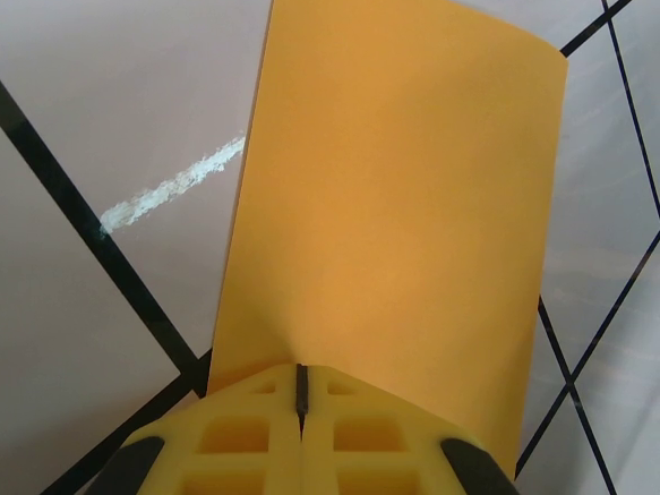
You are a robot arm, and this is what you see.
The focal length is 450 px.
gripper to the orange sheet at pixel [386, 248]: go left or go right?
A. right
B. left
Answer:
A
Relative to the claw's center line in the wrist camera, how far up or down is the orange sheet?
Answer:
Up: 18 mm.
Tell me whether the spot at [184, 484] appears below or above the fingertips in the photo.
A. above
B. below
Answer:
B
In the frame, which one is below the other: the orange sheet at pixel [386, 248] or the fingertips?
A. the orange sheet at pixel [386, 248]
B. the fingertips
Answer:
B
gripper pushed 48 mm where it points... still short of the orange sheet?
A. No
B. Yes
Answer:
A
